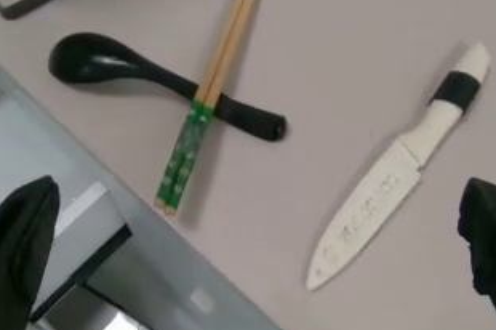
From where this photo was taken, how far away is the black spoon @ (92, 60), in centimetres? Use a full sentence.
From the viewpoint of this photo, the black spoon @ (92, 60) is 32.7 centimetres away.
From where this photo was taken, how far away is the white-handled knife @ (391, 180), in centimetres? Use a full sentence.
From the viewpoint of this photo, the white-handled knife @ (391, 180) is 31.6 centimetres away.
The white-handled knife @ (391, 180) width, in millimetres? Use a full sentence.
The physical width of the white-handled knife @ (391, 180) comes out to 26 millimetres.
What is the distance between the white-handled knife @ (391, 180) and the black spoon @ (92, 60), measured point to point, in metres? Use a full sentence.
A string stretched from the white-handled knife @ (391, 180) to the black spoon @ (92, 60) would measure 0.201 metres.
